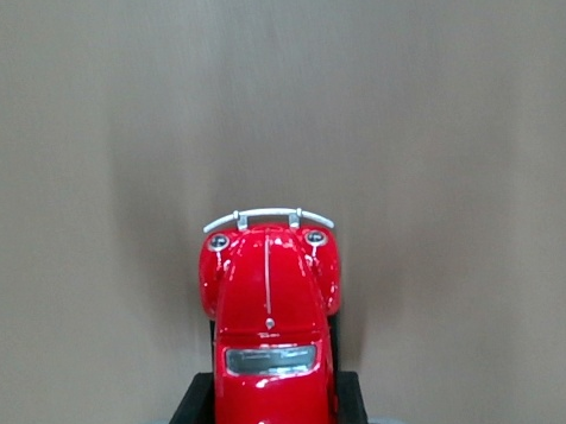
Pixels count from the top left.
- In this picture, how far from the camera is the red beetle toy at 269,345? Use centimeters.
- 13.7 centimetres
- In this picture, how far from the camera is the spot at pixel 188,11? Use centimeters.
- 15.6 centimetres
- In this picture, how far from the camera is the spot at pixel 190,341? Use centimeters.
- 16.4 centimetres
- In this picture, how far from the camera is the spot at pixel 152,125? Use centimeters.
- 15.9 centimetres
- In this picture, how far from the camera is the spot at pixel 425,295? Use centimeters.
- 16.2 centimetres
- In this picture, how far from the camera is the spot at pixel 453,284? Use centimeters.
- 16.1 centimetres
